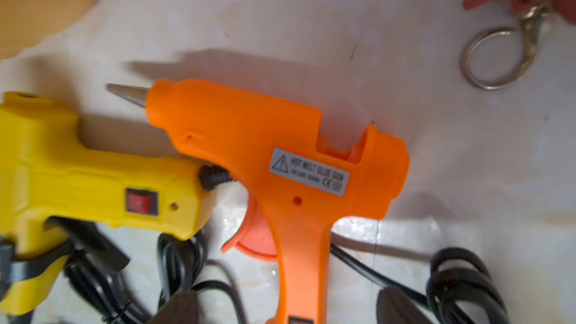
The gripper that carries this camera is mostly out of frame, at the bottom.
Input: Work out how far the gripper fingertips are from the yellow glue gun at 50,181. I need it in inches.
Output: 4.6 inches
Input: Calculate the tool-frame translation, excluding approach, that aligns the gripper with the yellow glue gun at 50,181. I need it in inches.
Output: left 4.2 inches and up 1.0 inches
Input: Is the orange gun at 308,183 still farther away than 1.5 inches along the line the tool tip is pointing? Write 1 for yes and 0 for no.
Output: 0
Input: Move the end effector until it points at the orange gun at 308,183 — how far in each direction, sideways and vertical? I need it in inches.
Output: right 0.3 inches and up 1.5 inches
